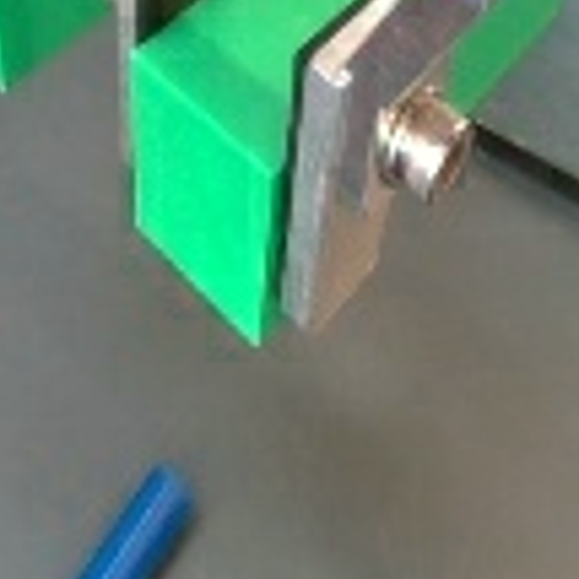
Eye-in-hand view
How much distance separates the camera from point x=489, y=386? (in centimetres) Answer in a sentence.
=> The distance from the camera to point x=489, y=386 is 26.5 centimetres.
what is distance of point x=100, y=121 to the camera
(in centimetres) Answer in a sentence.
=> In this image, the depth of point x=100, y=121 is roughly 33.0 centimetres.
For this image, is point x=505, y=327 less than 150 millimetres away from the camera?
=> No.
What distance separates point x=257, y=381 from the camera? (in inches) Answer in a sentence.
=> The range from the camera to point x=257, y=381 is 10.6 inches.
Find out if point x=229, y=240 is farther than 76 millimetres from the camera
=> Yes.
